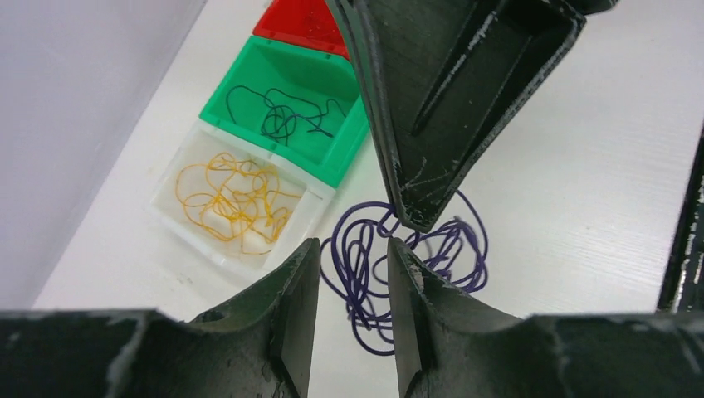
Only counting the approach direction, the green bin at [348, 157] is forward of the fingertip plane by 19.5 cm.
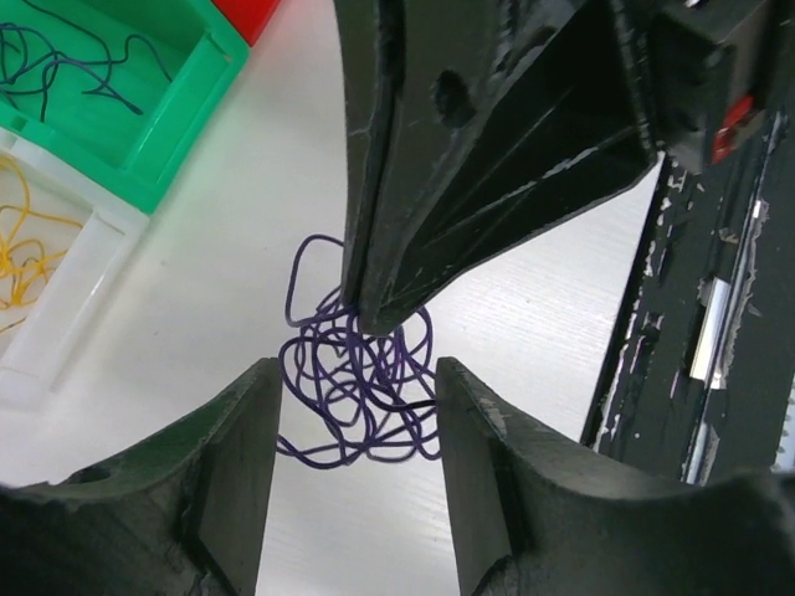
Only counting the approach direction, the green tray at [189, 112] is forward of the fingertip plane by 20.0 cm.
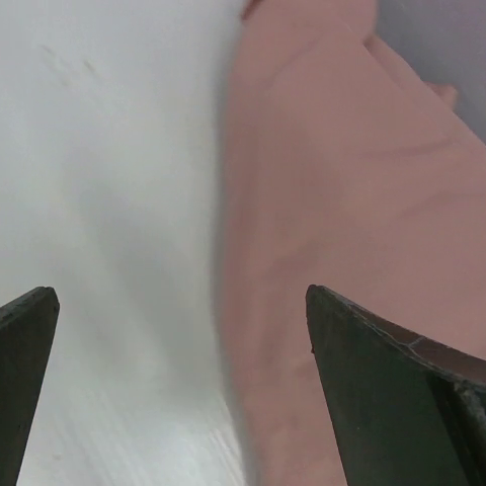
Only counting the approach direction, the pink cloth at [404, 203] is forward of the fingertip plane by 8.4 cm.
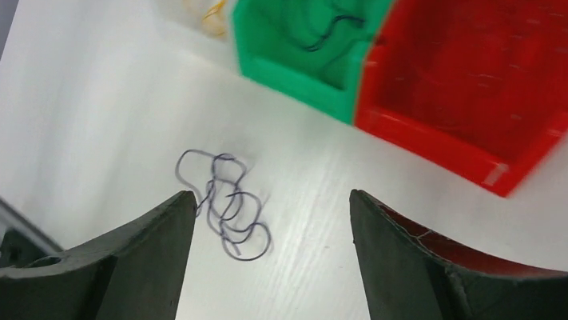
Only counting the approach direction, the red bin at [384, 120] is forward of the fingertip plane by 10.0 cm.
